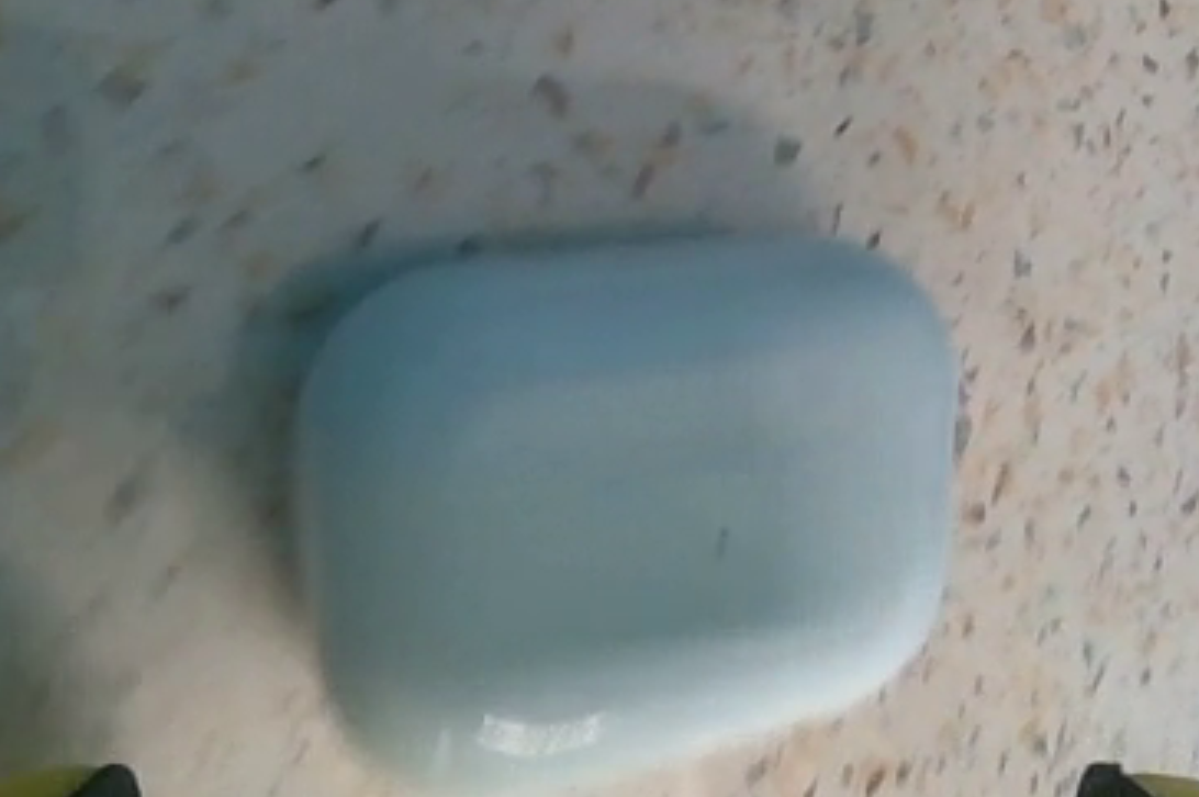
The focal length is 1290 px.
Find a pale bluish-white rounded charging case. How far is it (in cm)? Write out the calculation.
Location: (624, 492)
Edge pixels: (608, 249), (654, 760)
Span in pixels = sqrt((654 - 608)^2 + (760 - 249)^2) = 513 px
True span ≈ 4.3 cm
Distance = focal length * true span / span in pixels = 1290 * 4.3 / 513 = 10.8 cm
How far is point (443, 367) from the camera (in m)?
0.09
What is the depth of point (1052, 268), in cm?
14.4
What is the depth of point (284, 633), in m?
0.11
